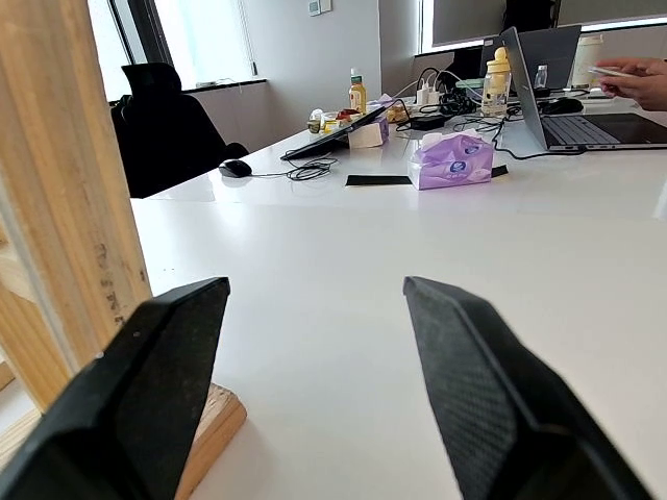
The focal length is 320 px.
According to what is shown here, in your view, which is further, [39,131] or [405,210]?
[405,210]

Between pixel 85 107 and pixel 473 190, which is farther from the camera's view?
pixel 473 190

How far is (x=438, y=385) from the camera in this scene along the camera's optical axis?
8.1cm

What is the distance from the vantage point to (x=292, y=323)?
0.304 metres

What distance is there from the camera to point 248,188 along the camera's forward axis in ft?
2.360

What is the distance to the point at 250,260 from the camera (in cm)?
41.9

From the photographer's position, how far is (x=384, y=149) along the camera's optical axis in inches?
33.56

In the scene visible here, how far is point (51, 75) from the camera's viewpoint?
89 mm

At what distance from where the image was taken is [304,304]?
326 millimetres

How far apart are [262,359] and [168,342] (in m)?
0.211

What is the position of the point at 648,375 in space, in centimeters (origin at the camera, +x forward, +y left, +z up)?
(21.0, -21.9, -7.2)

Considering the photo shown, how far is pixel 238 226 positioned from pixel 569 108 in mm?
1051

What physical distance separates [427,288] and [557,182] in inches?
22.08

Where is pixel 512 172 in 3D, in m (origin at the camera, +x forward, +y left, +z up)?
(0.572, -0.339, 0.173)

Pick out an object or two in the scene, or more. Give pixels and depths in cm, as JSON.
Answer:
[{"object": "laptop", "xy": [579, 130], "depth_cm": 70.1}]

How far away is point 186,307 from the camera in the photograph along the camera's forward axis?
7.8 centimetres

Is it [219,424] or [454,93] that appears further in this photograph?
[454,93]
